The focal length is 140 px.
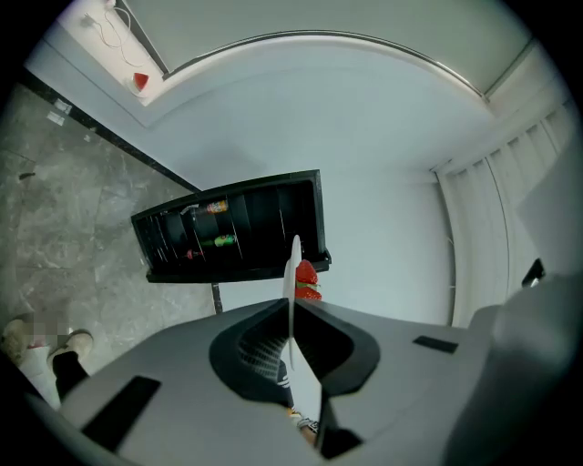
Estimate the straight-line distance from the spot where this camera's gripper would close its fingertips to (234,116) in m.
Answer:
0.815

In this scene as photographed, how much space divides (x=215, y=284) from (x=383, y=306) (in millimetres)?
1653

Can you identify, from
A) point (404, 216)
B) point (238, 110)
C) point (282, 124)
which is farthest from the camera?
point (404, 216)

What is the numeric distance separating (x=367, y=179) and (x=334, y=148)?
60.7 cm

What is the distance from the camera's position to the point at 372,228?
1182 mm

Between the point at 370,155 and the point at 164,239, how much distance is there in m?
1.555

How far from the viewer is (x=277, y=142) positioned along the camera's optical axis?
765mm

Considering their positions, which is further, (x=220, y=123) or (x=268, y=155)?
(x=268, y=155)

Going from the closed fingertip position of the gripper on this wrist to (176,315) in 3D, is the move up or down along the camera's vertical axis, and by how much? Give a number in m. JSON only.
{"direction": "down", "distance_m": 0.558}

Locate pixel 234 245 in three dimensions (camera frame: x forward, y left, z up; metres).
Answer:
(0.743, 0.320, -0.069)

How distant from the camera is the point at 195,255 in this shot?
0.668 meters

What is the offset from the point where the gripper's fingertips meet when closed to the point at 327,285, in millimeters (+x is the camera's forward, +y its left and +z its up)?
(1038, -312, -409)

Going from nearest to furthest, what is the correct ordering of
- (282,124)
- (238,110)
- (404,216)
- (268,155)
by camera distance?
(238,110) → (282,124) → (268,155) → (404,216)

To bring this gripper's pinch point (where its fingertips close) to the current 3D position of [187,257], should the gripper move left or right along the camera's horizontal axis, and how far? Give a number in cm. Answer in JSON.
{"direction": "left", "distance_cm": 59.8}

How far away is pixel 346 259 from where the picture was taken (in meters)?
1.168

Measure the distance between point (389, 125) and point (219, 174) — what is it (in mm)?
1263

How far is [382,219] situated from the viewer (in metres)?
1.181

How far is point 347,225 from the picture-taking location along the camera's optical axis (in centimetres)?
120.6

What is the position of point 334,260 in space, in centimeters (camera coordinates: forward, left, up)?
(117.5, -38.6, -24.7)

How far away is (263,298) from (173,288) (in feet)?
2.419

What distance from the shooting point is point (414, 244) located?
1.117 metres

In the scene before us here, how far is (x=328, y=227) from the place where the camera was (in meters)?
1.219

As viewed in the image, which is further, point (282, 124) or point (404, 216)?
point (404, 216)

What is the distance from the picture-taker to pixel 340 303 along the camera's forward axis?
111.4 cm

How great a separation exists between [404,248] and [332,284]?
80.9 centimetres

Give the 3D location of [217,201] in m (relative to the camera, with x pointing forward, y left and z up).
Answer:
(0.697, 0.408, 0.174)

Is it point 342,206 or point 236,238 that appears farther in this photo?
point 342,206
